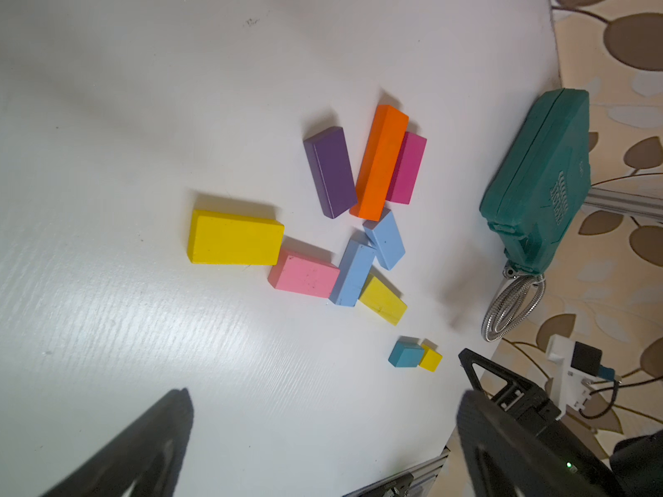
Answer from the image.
Find the depth of pixel (649,229).
0.628 m
Which object lies further away from the lens, pixel (29,19) or pixel (468,199)?
pixel (468,199)
Would you say pixel (647,453) or pixel (333,69) is farther from the camera?
pixel (647,453)
